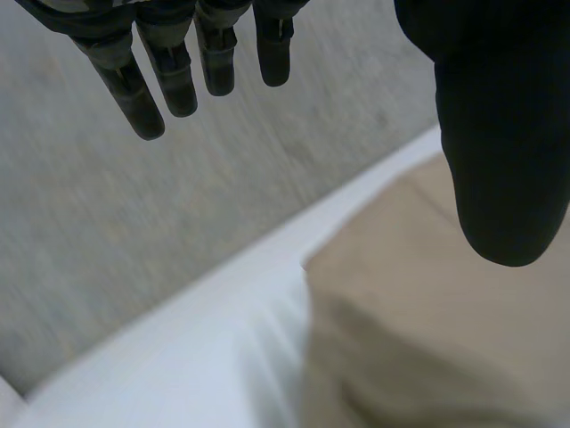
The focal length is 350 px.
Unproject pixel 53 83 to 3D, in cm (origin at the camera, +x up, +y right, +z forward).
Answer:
(20.1, -34.9, 52.1)

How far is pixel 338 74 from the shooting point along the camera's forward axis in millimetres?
648

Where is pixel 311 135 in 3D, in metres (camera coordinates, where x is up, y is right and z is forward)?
(0.150, 0.047, 0.648)

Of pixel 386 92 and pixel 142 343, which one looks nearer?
pixel 142 343

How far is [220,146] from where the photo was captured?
23.75 inches

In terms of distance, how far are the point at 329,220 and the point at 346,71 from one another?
0.298 metres

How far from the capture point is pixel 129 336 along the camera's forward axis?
1.781 feet

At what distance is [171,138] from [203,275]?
242 millimetres

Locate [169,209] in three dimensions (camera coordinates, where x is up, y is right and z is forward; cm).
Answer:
(1.2, -19.7, 59.2)

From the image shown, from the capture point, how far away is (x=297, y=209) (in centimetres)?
65.8

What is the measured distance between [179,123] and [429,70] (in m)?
0.504

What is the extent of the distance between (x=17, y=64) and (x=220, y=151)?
315 mm

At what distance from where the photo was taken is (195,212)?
0.605 meters

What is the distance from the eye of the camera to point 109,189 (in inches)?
22.10

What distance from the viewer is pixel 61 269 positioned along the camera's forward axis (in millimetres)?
555

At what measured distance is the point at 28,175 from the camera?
0.526m

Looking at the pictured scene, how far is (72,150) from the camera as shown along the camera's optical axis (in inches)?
21.22

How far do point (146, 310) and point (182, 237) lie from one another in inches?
5.51

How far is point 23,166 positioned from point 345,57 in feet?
1.857
